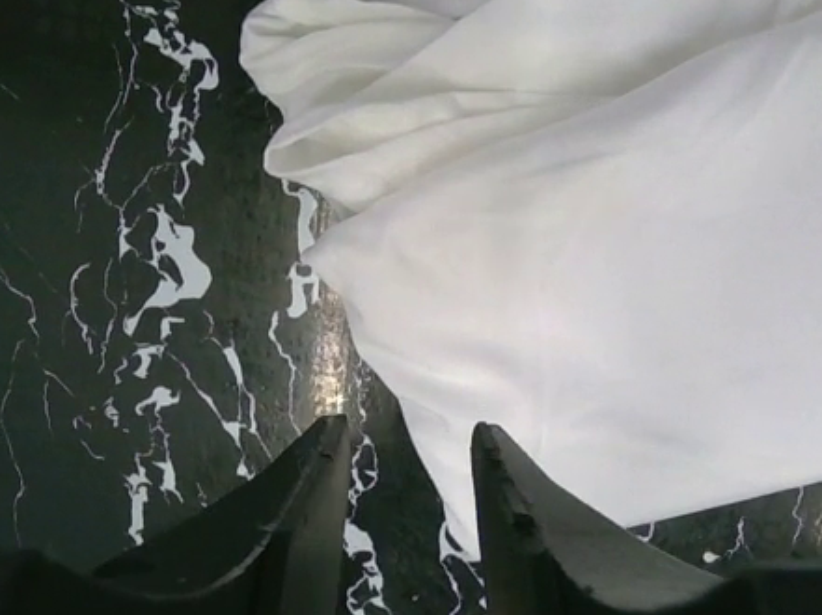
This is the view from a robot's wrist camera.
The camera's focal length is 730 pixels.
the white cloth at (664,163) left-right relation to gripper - right
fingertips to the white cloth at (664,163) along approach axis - 10.2 centimeters
